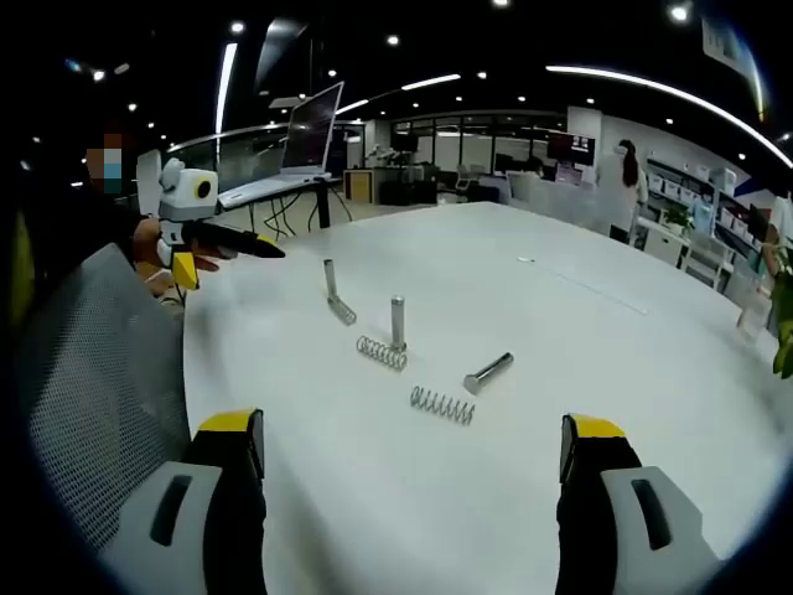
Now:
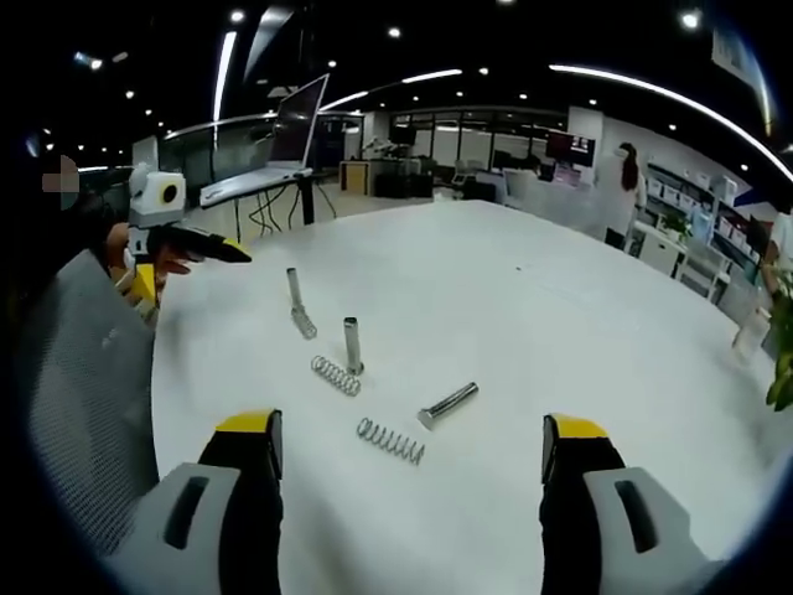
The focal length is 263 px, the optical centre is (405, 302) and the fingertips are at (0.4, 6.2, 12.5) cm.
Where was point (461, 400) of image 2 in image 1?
[500, 367]
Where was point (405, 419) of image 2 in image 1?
[451, 387]
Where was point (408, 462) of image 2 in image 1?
[458, 424]
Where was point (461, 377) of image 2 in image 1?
[495, 350]
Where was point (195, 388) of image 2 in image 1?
[230, 378]
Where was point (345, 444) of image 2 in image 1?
[393, 415]
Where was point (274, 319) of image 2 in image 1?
[309, 309]
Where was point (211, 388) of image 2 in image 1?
[250, 374]
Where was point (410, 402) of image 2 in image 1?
[452, 373]
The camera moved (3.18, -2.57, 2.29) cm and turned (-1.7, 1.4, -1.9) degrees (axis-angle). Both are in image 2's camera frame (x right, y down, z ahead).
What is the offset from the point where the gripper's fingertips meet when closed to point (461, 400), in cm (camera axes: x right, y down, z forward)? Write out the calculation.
Match in image 1: (500, 367)
Lens distortion: small
With the camera's turn undone = (500, 367) rotated by (1.7, -1.4, 1.9) degrees = (490, 361)
Disparity in y = 361 - 400 = -39 px
Pixels from centre = 361 - 302 = 59 px
Depth = (focal length * move down - pixels from centre * move ahead) / disparity = (263 * (-2.57) - 59 * 2.29) / (-39) = (-675.91 - 135.11) / (-39) = -811.02 / (-39) = 20.8 cm
Right of the camera ~ 4.7 cm
Down from the camera ~ 8.3 cm
Offset = (right, down, depth) - fingertips = (4.7, 8.3, 20.8) - (0.4, 6.2, 12.5) = (4.3, 2.1, 8.3) cm
Would closing now pinch that exact spot? no
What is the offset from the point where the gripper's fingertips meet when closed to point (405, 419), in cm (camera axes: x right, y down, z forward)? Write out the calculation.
Match in image 1: (451, 387)
Lens distortion: too large to triangulate
Depth ~ 19.7 cm
Right of the camera ~ 0.0 cm
Down from the camera ~ 9.5 cm
Offset = (right, down, depth) - fingertips = (0.0, 9.5, 19.7) - (0.4, 6.2, 12.5) = (-0.4, 3.3, 7.2) cm
Would closing now pinch that exact spot? no
